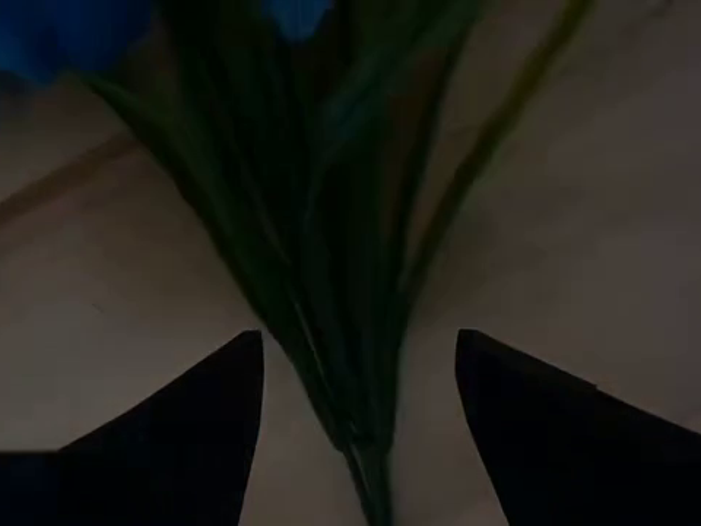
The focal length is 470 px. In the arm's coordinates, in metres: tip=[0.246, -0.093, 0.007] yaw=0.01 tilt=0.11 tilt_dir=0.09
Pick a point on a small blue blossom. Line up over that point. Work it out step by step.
Small blue blossom: pixel (37, 37)
Where the gripper would land: (354, 331)
Offset right in the image ≈ -0.053 m
Offset up in the image ≈ 0.065 m
Image right, in the arm's axes = (cos(yaw), sin(yaw)) = (cos(0.01), sin(0.01)) = (1.000, 0.010)
Image up, in the arm's axes = (-sin(yaw), cos(yaw)) = (-0.010, 1.000)
Move = offset right · image right + offset up · image up = -0.053 · (1.000, 0.010) + 0.065 · (-0.010, 1.000) = (-0.054, 0.064) m
Target = tip + move = (0.246, -0.093) + (-0.054, 0.064) = (0.192, -0.029) m
Distance to move = √((-0.054)² + 0.064²) = 0.084 m
Lined up before moving (within 0.02 m)? 0.084 ≥ 0.02, so no
